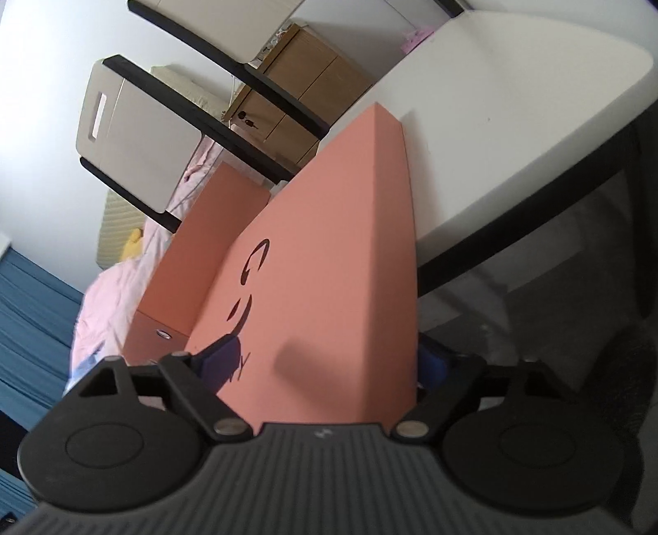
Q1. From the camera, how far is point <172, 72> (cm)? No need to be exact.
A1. Close to 109 cm.

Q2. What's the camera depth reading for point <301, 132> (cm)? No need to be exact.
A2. 96 cm.

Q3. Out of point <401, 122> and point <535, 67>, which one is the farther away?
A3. Point <401, 122>, by depth.

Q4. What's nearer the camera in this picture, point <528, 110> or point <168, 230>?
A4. Point <528, 110> sits closer.

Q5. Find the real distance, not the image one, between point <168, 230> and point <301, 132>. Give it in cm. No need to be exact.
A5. Approximately 53 cm.

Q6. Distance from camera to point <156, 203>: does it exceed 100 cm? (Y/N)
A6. N

